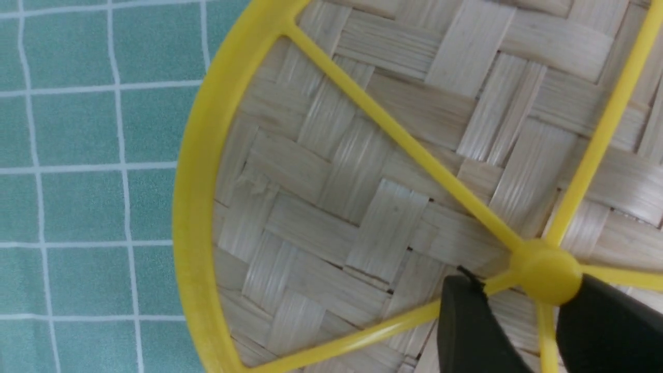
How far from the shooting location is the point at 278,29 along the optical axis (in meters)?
0.157

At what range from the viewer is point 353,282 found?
147 mm

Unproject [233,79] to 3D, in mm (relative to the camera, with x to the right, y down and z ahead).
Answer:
(-34, -39, 160)

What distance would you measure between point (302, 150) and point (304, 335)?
6.1 centimetres

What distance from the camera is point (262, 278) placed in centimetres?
15.8

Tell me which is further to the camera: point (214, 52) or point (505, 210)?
point (214, 52)

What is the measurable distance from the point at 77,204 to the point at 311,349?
164mm

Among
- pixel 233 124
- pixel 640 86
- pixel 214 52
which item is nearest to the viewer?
pixel 640 86

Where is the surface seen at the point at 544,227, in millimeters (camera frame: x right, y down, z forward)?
(60, 10, 135)

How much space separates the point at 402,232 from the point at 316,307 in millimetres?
38

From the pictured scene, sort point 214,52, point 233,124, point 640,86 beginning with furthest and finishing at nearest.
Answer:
point 214,52 → point 233,124 → point 640,86

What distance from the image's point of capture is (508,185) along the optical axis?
136mm

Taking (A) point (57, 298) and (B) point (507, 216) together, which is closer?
(B) point (507, 216)

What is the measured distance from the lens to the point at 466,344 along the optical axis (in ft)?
0.287

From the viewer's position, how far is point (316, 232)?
0.149 metres

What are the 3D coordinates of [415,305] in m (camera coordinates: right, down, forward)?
(0.025, 0.035, 0.146)

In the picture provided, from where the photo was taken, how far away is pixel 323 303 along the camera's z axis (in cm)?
15.2

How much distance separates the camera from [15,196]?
25.3 centimetres

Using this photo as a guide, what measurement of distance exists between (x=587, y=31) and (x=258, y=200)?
0.111m

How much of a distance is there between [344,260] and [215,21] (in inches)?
5.79

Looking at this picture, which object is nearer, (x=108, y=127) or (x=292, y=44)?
(x=292, y=44)

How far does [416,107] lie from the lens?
0.143m

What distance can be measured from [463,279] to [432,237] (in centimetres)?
3.0
